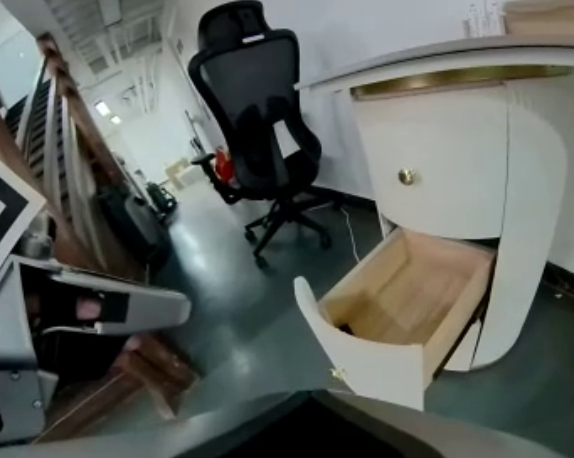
the spot at (492, 256) range from camera: 36.8cm
foreground pick, the spot at (244, 167) vs the spot at (507, 312): The spot at (507, 312)
the spot at (276, 300) camera range: 113.0cm
farther item, the spot at (295, 317) vs the spot at (448, 175): The spot at (295, 317)
lens-to-spot at (519, 430) distance: 34.4cm
